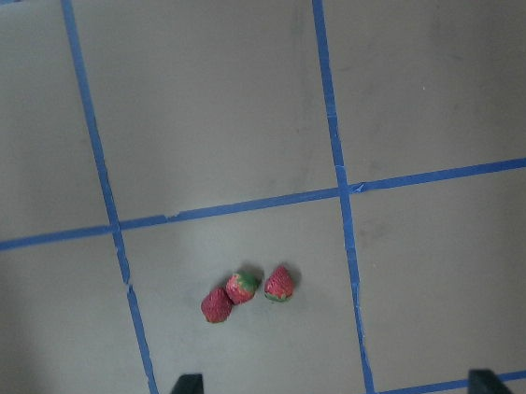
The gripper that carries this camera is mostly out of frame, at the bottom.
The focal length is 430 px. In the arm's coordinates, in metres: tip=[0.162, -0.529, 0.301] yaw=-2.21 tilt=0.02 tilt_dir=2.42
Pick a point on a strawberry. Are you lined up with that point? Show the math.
Strawberry: at (278, 287)
Spot straight below the gripper: (314, 245)
Error right in the picture ≈ -0.039 m
Error up in the picture ≈ -0.039 m
Picture right, in the arm's axes = (cos(yaw), sin(yaw)) = (cos(-2.21), sin(-2.21)) = (-0.597, -0.803)
Picture up, in the arm's axes = (-sin(yaw), cos(yaw)) = (0.803, -0.597)
Move = error right * picture right + error up * picture up = -0.039 * (-0.597, -0.803) + (-0.039) * (0.803, -0.597) = (-0.008, 0.055) m
Target = tip + move = (0.162, -0.529) + (-0.008, 0.055) = (0.154, -0.474) m
Length of the move = sqrt((-0.008)^2 + 0.055^2) = 0.056 m
Lined up (within 0.02 m)? 0.056 >= 0.02, so no
